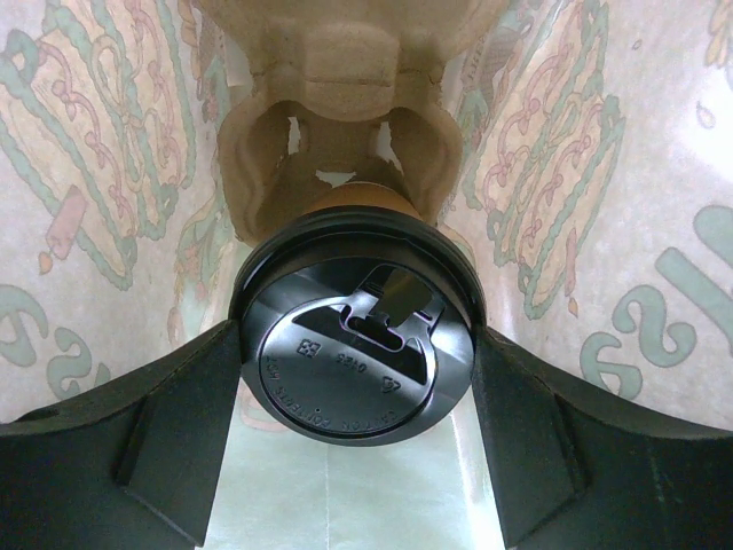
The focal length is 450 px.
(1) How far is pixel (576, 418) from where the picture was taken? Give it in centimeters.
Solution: Maybe 7.4 cm.
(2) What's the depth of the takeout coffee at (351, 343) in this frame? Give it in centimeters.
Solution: Roughly 14.3 cm from the viewpoint.
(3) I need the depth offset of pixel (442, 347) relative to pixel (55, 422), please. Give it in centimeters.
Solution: Around 7.8 cm deeper.
